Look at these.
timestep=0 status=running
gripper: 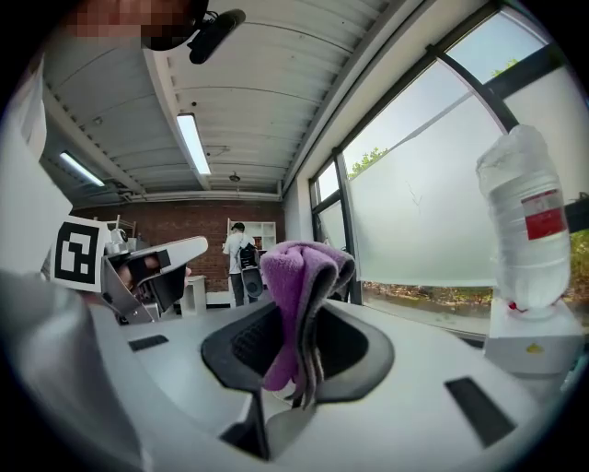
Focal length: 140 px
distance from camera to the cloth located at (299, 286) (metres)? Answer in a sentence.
Looking through the camera, the cloth located at (299, 286) is about 0.09m away.

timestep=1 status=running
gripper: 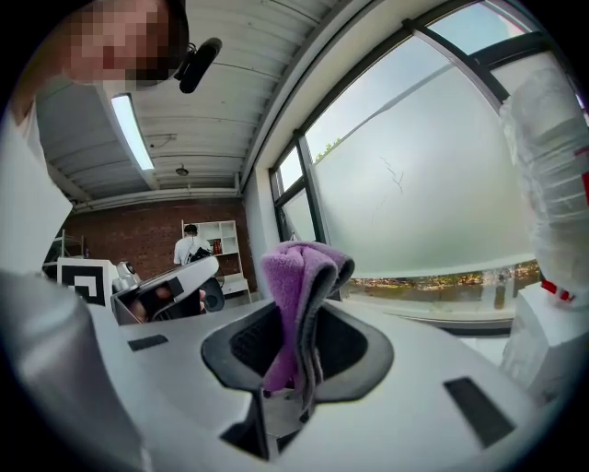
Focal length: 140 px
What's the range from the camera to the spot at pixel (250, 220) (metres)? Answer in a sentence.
Along the camera's viewing axis, the spot at pixel (250, 220) is 2.66m out.

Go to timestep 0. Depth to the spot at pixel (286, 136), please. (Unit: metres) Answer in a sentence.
The z-distance from the camera to the spot at pixel (286, 136) is 1.87m.

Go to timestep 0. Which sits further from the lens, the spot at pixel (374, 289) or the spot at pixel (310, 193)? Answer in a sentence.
Between the spot at pixel (310, 193) and the spot at pixel (374, 289), the greater distance from the camera belongs to the spot at pixel (310, 193).

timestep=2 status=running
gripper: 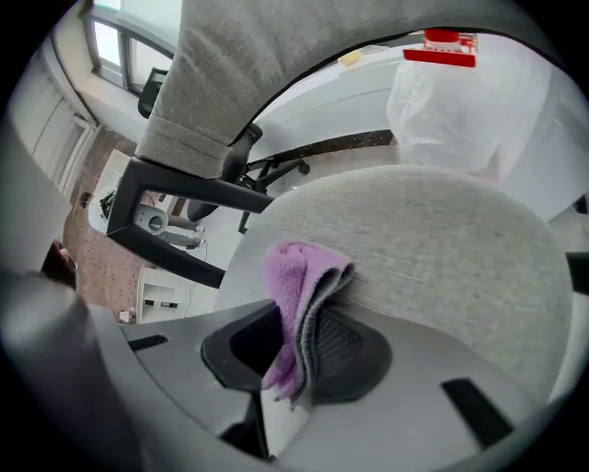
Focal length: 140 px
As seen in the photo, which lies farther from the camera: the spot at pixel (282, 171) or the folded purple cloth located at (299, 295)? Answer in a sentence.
Seen from the camera, of the spot at pixel (282, 171) and the folded purple cloth located at (299, 295) the further one is the spot at pixel (282, 171).

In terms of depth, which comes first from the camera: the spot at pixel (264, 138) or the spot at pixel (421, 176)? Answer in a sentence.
Of the spot at pixel (421, 176) and the spot at pixel (264, 138), the one nearer the lens is the spot at pixel (421, 176).

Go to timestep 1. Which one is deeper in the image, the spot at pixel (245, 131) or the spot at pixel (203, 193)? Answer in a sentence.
Between the spot at pixel (203, 193) and the spot at pixel (245, 131), the greater distance from the camera belongs to the spot at pixel (203, 193).

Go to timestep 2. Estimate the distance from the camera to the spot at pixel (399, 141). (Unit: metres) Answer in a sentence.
The camera is separated from the spot at pixel (399, 141) by 0.23m.

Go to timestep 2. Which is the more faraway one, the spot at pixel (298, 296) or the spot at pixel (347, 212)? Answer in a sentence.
Given the spot at pixel (298, 296) and the spot at pixel (347, 212), the farther one from the lens is the spot at pixel (347, 212).

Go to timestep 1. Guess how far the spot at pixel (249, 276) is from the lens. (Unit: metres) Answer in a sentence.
The spot at pixel (249, 276) appears at a camera distance of 2.77m.

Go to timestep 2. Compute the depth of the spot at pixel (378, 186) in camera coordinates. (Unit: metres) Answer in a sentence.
Seen from the camera, the spot at pixel (378, 186) lies at a depth of 0.12m.

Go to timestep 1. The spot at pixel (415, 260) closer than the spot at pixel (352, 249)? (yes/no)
yes

